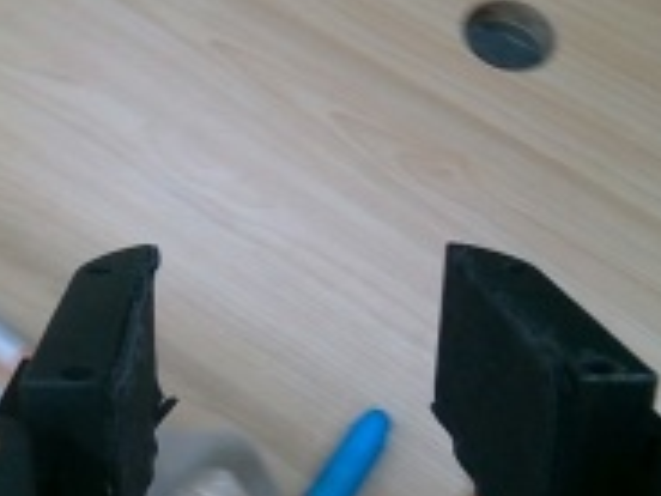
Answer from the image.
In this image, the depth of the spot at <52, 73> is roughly 38.6 centimetres.
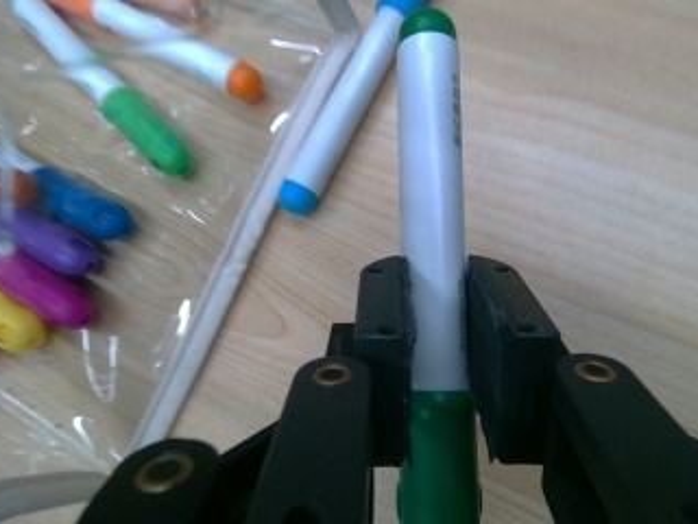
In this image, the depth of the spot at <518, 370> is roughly 7.3 centimetres.
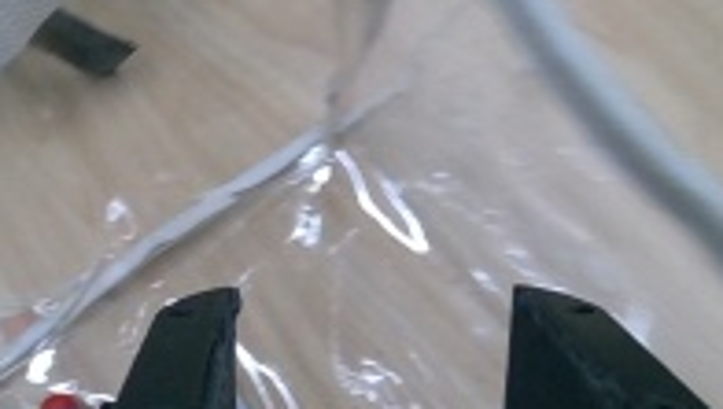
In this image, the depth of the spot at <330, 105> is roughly 34.9 centimetres.
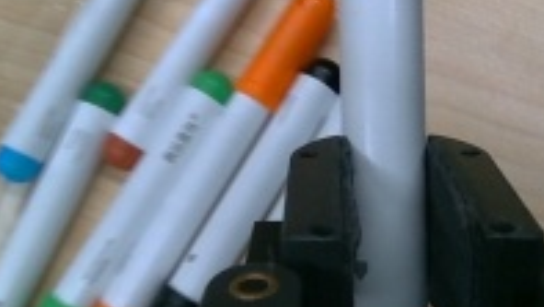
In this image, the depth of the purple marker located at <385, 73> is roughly 10.9 centimetres.
